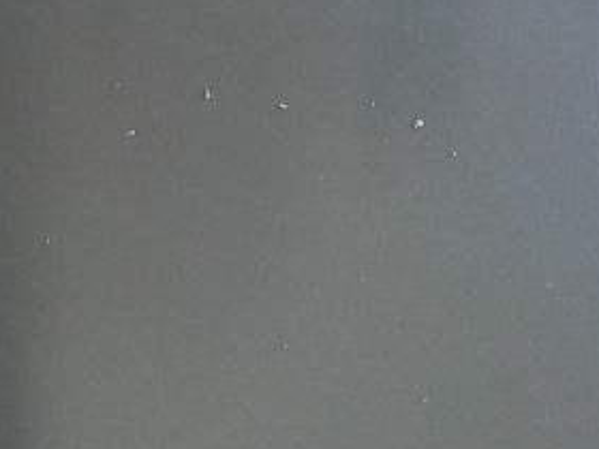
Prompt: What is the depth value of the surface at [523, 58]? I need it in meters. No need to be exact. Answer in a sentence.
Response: The surface at [523, 58] sits about 0.39 meters away.

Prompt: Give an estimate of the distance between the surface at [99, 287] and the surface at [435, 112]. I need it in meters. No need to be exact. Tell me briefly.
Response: roughly 0.15 meters

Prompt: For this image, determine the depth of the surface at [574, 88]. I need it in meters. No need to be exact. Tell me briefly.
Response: Roughly 0.39 meters from the viewpoint.

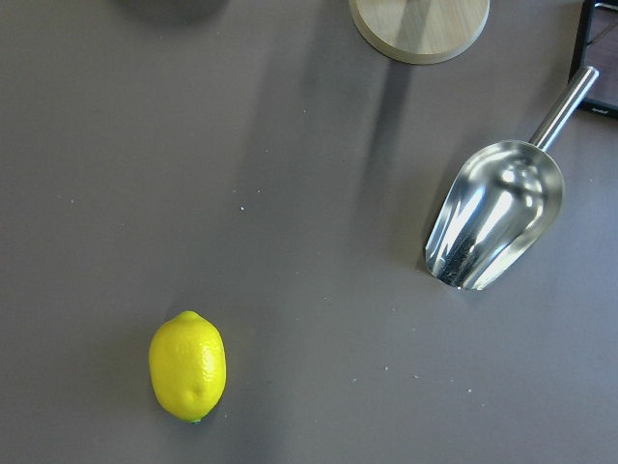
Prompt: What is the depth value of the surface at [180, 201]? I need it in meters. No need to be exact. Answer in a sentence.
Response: The surface at [180, 201] sits about 0.45 meters away.

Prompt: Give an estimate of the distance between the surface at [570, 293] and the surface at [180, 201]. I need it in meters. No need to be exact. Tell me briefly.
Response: roughly 0.41 meters

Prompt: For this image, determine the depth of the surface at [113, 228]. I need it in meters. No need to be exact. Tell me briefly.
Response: Roughly 0.44 meters from the viewpoint.

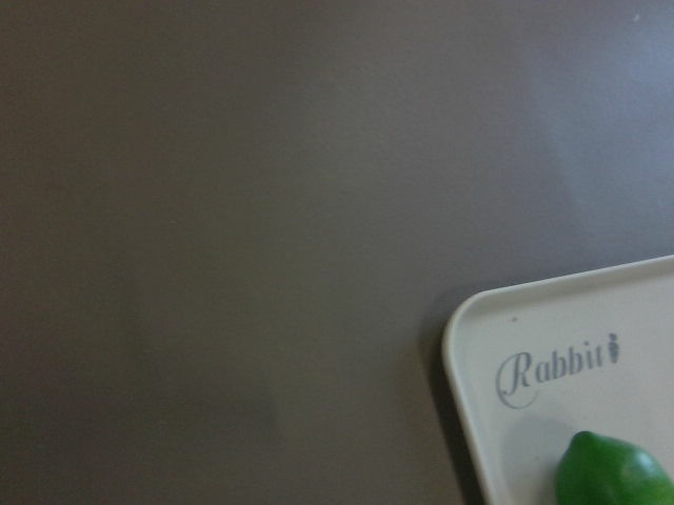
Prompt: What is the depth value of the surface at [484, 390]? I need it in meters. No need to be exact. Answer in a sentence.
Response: The surface at [484, 390] sits about 0.26 meters away.

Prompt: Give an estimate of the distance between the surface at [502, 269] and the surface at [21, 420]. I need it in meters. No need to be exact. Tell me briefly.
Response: roughly 0.25 meters

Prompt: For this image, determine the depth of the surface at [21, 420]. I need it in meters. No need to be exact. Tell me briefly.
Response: Roughly 0.20 meters from the viewpoint.

